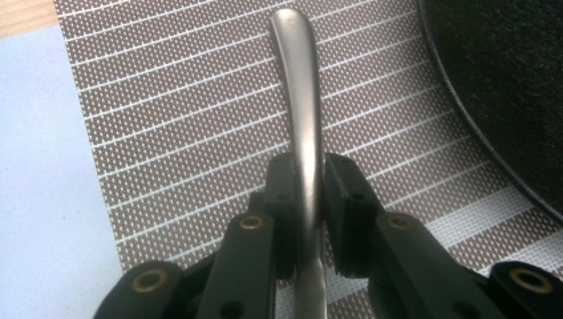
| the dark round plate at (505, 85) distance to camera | 11.1 cm |
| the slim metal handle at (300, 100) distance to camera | 10.5 cm |
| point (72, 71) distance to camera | 11.9 cm |
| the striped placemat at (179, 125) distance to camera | 11.5 cm |
